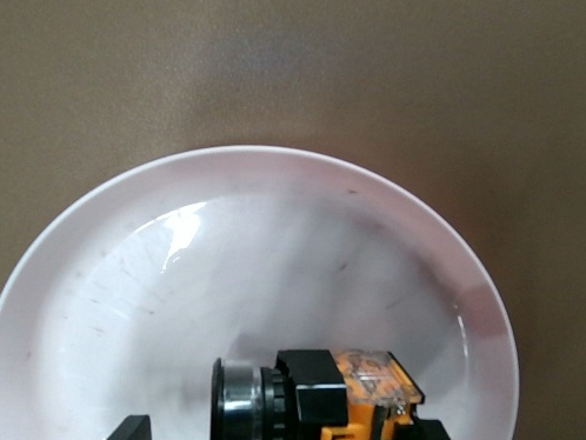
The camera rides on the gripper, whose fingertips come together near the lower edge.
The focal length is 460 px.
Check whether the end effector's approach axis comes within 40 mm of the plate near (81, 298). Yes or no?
no

